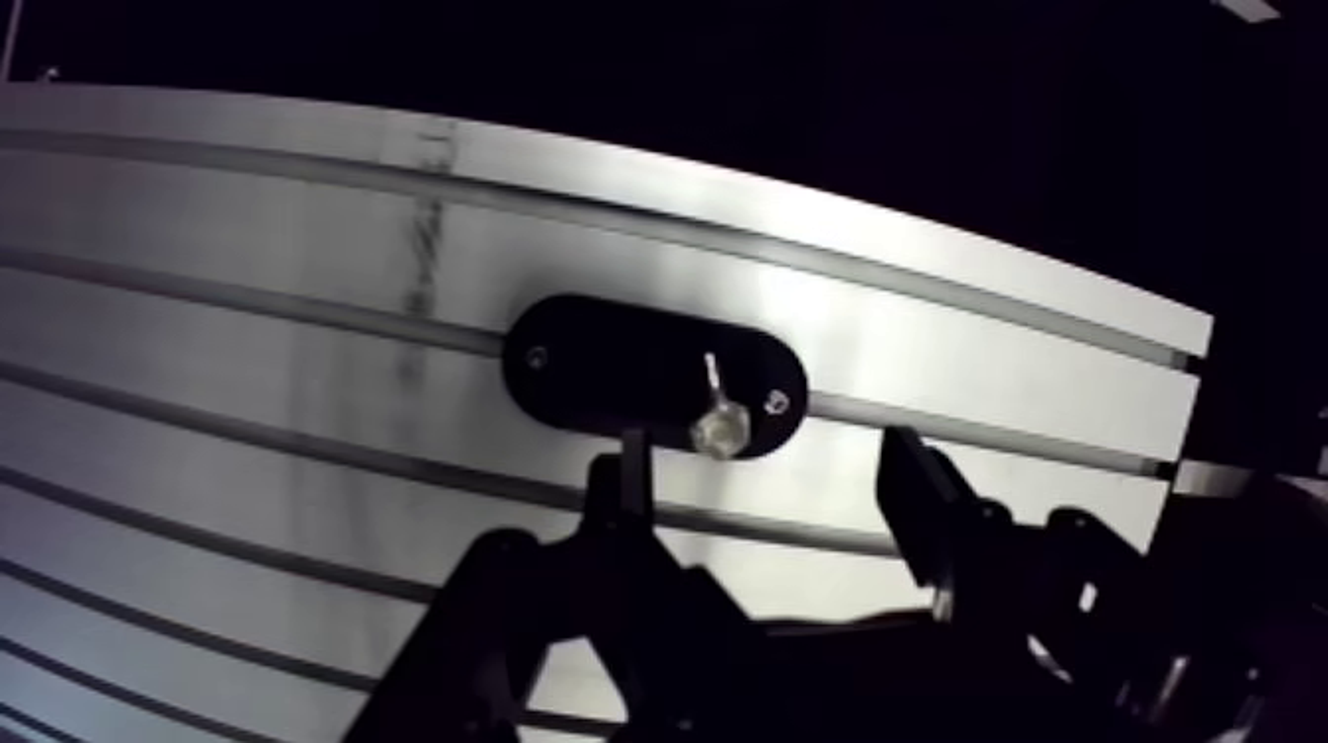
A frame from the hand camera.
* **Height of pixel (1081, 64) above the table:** 0.000 m
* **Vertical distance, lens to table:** 0.257 m
